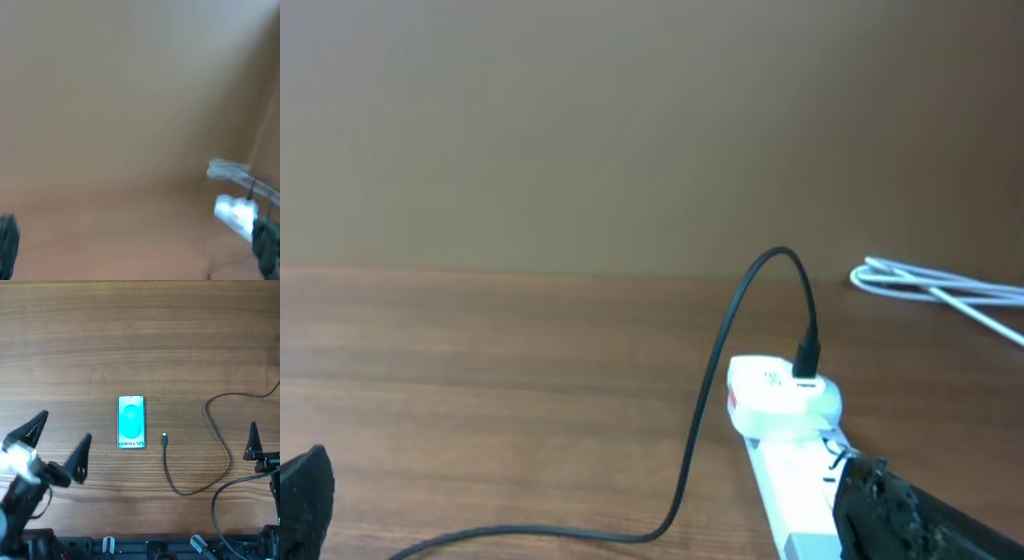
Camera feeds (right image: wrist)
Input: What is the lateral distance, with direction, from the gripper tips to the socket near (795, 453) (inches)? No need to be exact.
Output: right 5 in
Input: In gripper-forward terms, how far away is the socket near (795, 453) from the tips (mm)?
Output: 189 mm
